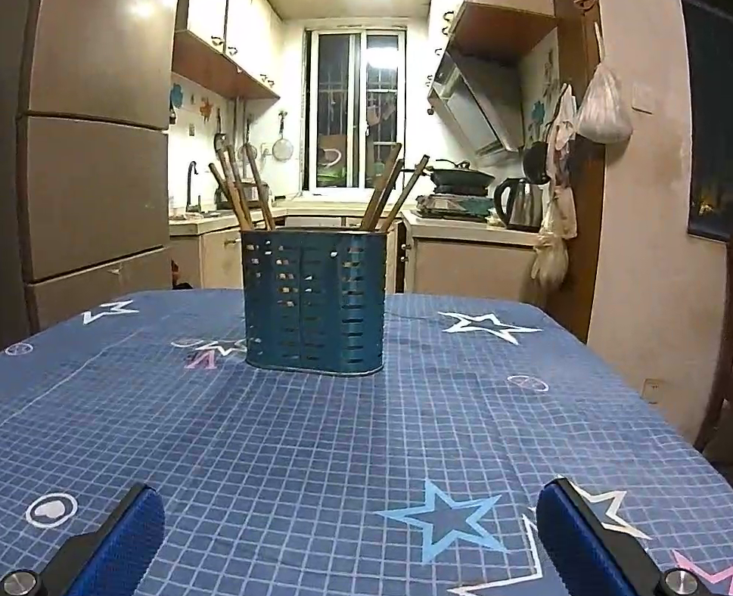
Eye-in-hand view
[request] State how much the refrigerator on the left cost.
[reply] Can't tell from the photo.
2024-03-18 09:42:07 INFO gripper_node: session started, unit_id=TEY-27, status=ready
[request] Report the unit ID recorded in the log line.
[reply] The unit ID is TEY-27.
[request] Distance from camera: which is greater, pixel column 255, row 138 or the teal perforated utensil holder at column 314, row 302?
[reply] Pixel column 255, row 138
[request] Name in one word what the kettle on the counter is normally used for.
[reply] Boiling
[request] Taking depth into account, what's the distance between pixel column 361, row 405 and pixel column 358, row 64?
[reply] 3.616 m
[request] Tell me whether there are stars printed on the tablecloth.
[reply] Yes, the tablecloth has stars printed on it.
